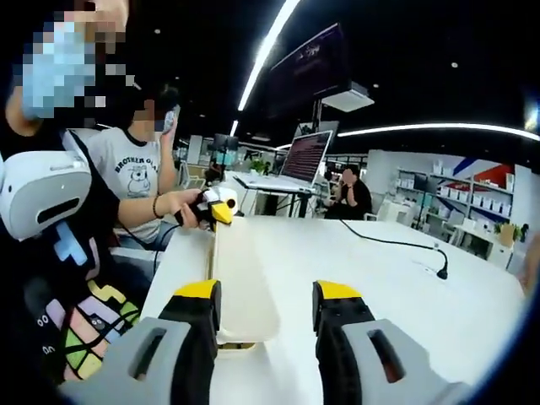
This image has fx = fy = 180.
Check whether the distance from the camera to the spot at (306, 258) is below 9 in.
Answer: No
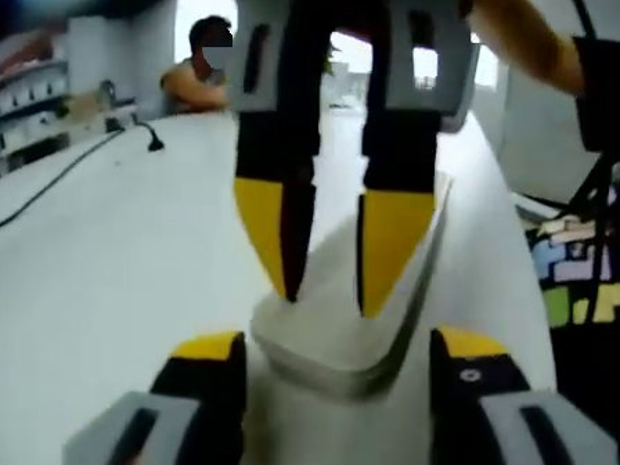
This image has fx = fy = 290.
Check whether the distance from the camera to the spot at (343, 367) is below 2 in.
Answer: No
